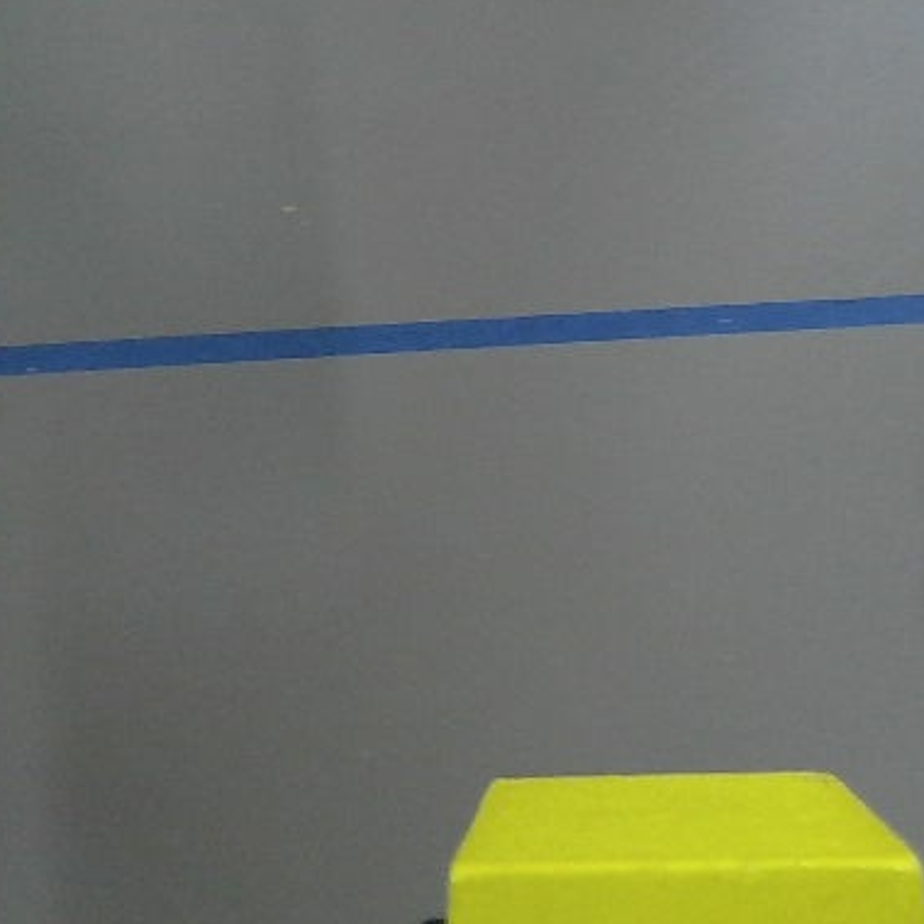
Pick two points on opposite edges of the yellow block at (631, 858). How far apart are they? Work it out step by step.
Physical size ≈ 5.5 cm
Edges: (454, 858), (917, 858)
Size in pixels = 917 − 454 = 463 px
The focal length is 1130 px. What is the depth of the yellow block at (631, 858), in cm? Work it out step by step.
Depth = focal length × physical size ÷ size in pixels = 1130 × 5.5 ÷ 463 = 13.4 cm
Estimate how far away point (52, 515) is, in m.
0.382
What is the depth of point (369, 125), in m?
0.392
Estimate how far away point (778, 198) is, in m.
0.389
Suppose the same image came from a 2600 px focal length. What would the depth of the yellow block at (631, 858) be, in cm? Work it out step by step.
Depth = focal length × physical size ÷ size in pixels = 2600 × 5.5 ÷ 463 = 30.9 cm
